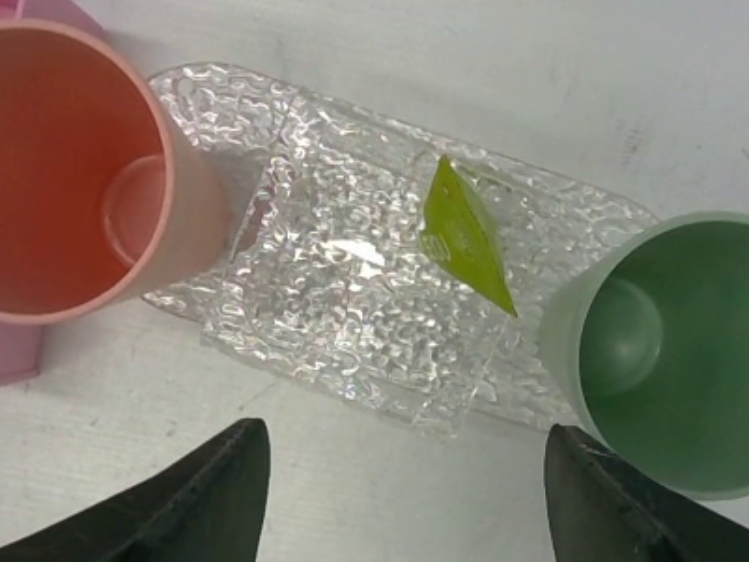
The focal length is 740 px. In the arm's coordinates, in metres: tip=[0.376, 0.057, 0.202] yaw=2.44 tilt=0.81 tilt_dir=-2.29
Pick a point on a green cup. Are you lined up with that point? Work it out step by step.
Green cup: at (720, 353)
Where the gripper would land, going straight down: (402, 364)
Error right in the picture ≈ 0.126 m
Error up in the picture ≈ 0.009 m
Picture right, in the arm's axes = (cos(yaw), sin(yaw)) = (cos(2.44), sin(2.44)) = (-0.764, 0.645)
Picture up, in the arm's axes = (-sin(yaw), cos(yaw)) = (-0.645, -0.764)
Move = error right × picture right + error up × picture up = 0.126 × (-0.764, 0.645) + 0.009 × (-0.645, -0.764) = (-0.102, 0.074) m
New position = tip + move = (0.376, 0.057) + (-0.102, 0.074) = (0.274, 0.131) m
Length of the move = √((-0.102)² + 0.074²) = 0.126 m
Lined up (within 0.02 m)? 0.126 ≥ 0.02, so no
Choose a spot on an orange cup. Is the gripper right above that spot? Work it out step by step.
Orange cup: at (21, 165)
Where the gripper would land, going straight down: (402, 364)
Error right in the picture ≈ -0.138 m
Error up in the picture ≈ 0.078 m
Picture right, in the arm's axes = (cos(yaw), sin(yaw)) = (cos(2.44), sin(2.44)) = (-0.764, 0.645)
Picture up, in the arm's axes = (-sin(yaw), cos(yaw)) = (-0.645, -0.764)
Move = error right × picture right + error up × picture up = -0.138 × (-0.764, 0.645) + 0.078 × (-0.645, -0.764) = (0.055, -0.149) m
New position = tip + move = (0.376, 0.057) + (0.055, -0.149) = (0.431, -0.092) m
Length of the move = √(0.055² + (-0.149)²) = 0.159 m
Lined up (within 0.02 m)? 0.159 ≥ 0.02, so no
